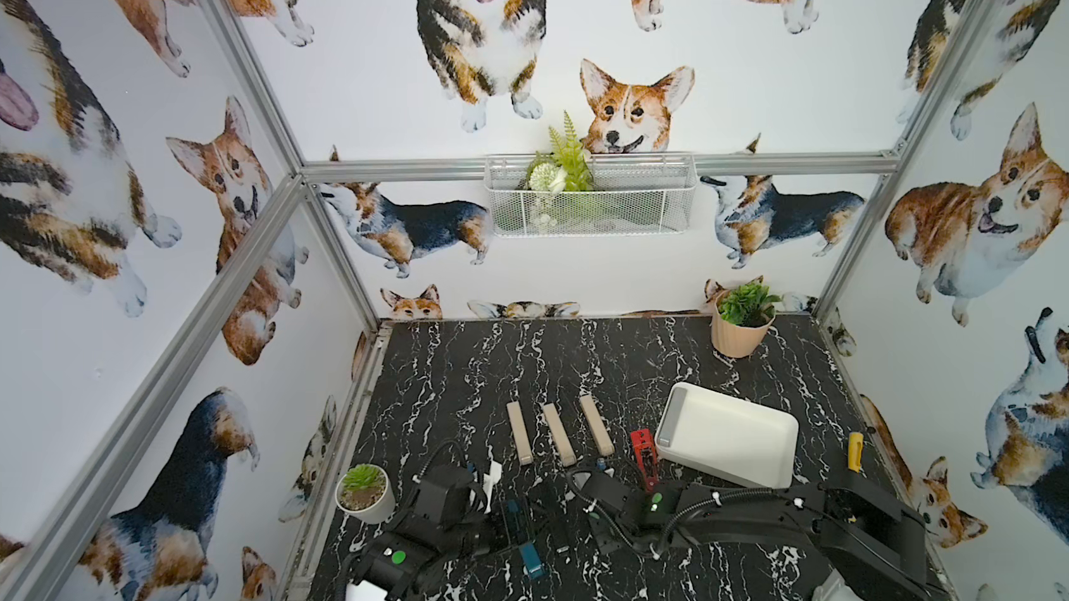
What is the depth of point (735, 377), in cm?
112.2
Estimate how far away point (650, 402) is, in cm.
107.5
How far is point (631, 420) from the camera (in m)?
1.04
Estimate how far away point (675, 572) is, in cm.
83.9
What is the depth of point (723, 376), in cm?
112.6
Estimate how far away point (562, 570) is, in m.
0.84
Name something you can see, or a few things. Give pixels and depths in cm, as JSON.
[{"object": "beige plier", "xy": [523, 438], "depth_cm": 98.3}, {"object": "black plier", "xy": [559, 531], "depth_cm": 88.5}, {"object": "teal plier", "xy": [533, 565], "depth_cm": 82.3}, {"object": "small white potted succulent", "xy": [365, 493], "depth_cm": 84.8}, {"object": "white storage tray", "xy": [745, 443], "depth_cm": 102.3}]
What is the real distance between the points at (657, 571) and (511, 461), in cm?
35.3
